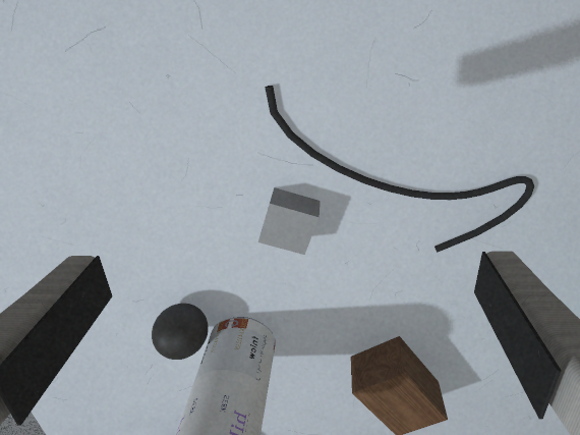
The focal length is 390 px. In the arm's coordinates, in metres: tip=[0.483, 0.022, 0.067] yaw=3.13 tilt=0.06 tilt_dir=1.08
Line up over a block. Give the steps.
Block: at (290, 221)
Going straight down, the gripper lands at: (314, 122)
Gap right in the picture ≈ -0.015 m
Gap up in the picture ≈ -0.057 m
Picture right, in the arm's axes = (cos(yaw), sin(yaw)) = (cos(3.13), sin(3.13)) = (-1.000, 0.012)
Picture up, in the arm's axes = (-sin(yaw), cos(yaw)) = (-0.012, -1.000)
Move = gap right · picture right + gap up · picture up = -0.015 · (-1.000, 0.012) + (-0.057) · (-0.012, -1.000) = (0.016, 0.057) m
Target = tip + move = (0.483, 0.022) + (0.016, 0.057) = (0.499, 0.079) m
Length of the move = √(0.016² + 0.057²) = 0.059 m
Lined up before moving (within 0.02 m)? 0.059 ≥ 0.02, so no
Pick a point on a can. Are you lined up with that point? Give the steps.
Can: at (231, 381)
Going straight down, the gripper lands at: (314, 122)
Gap right in the picture ≈ -0.055 m
Gap up in the picture ≈ -0.160 m
Picture right, in the arm's axes = (cos(yaw), sin(yaw)) = (cos(3.13), sin(3.13)) = (-1.000, 0.012)
Picture up, in the arm's axes = (-sin(yaw), cos(yaw)) = (-0.012, -1.000)
Move = gap right · picture right + gap up · picture up = -0.055 · (-1.000, 0.012) + (-0.160) · (-0.012, -1.000) = (0.057, 0.159) m
Target = tip + move = (0.483, 0.022) + (0.057, 0.159) = (0.540, 0.181) m
Length of the move = √(0.057² + 0.159²) = 0.169 m
Lined up (within 0.02 m)? 0.169 ≥ 0.02, so no
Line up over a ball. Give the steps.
Ball: at (179, 331)
Going straight down, the gripper lands at: (314, 122)
Gap right in the picture ≈ -0.096 m
Gap up in the picture ≈ -0.142 m
Picture right, in the arm's axes = (cos(yaw), sin(yaw)) = (cos(3.13), sin(3.13)) = (-1.000, 0.012)
Picture up, in the arm's axes = (-sin(yaw), cos(yaw)) = (-0.012, -1.000)
Move = gap right · picture right + gap up · picture up = -0.096 · (-1.000, 0.012) + (-0.142) · (-0.012, -1.000) = (0.098, 0.141) m
Target = tip + move = (0.483, 0.022) + (0.098, 0.141) = (0.581, 0.163) m
Length of the move = √(0.098² + 0.141²) = 0.172 m
Lined up before moving (within 0.02 m)? 0.172 ≥ 0.02, so no
